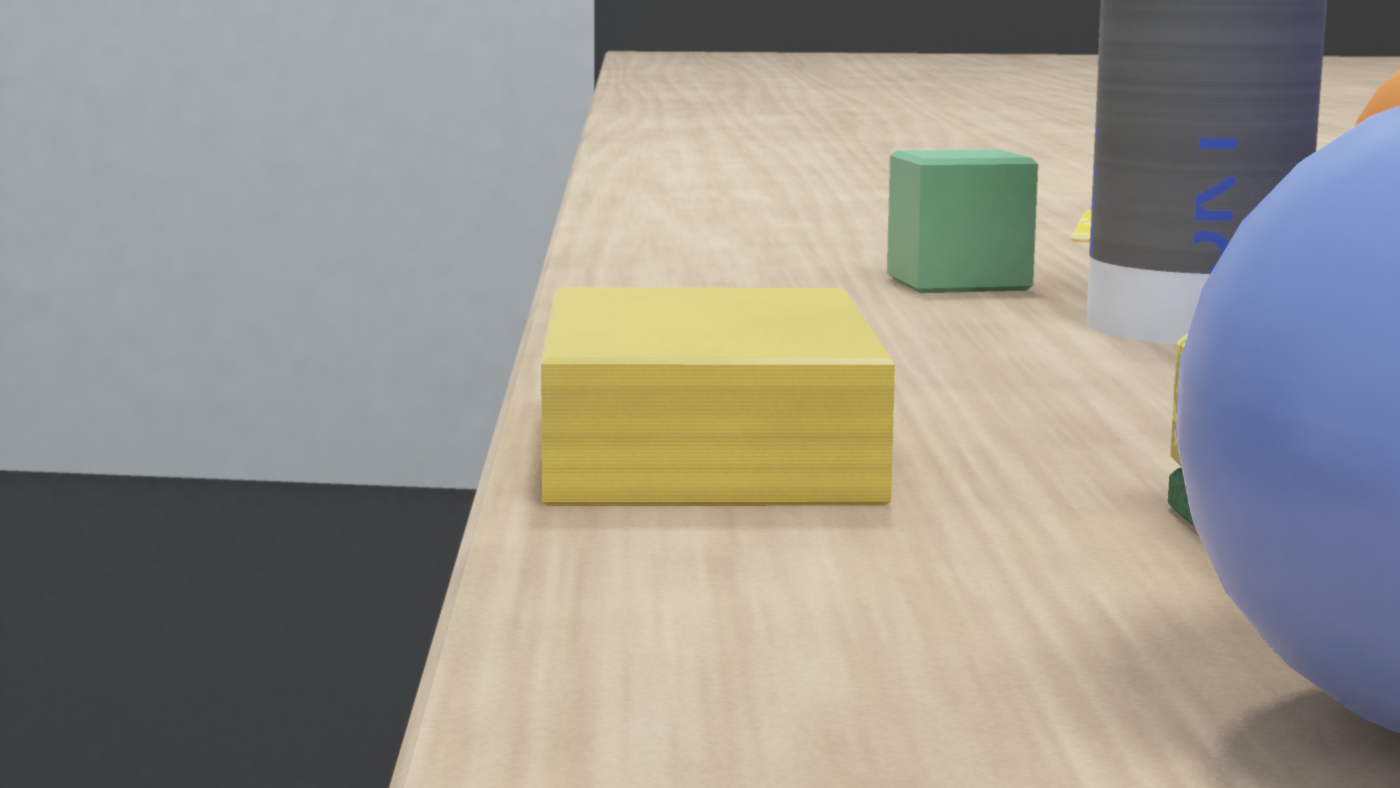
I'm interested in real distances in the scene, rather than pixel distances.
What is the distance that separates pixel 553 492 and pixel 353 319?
3193 mm

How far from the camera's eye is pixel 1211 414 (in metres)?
0.197

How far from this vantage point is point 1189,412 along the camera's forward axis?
203 mm

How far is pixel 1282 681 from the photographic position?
0.228 metres

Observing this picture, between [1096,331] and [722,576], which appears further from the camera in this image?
[1096,331]

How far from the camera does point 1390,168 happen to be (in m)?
0.189

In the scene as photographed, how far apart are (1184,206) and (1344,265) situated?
0.795ft

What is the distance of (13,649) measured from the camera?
265.1 centimetres

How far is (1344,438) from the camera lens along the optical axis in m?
0.182

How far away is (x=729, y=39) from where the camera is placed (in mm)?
1769

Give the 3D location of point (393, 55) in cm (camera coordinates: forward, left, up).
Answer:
(333.9, 49.6, 54.7)

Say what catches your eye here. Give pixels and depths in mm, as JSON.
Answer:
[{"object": "box", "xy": [714, 399], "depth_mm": 295}]

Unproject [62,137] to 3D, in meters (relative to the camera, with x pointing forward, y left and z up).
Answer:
(3.436, 1.061, 0.427)

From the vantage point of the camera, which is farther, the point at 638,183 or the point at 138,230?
the point at 138,230

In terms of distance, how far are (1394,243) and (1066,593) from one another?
8.6cm

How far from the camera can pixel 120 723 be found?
94.43 inches

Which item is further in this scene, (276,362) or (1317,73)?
(276,362)

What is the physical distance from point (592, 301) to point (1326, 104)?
923mm
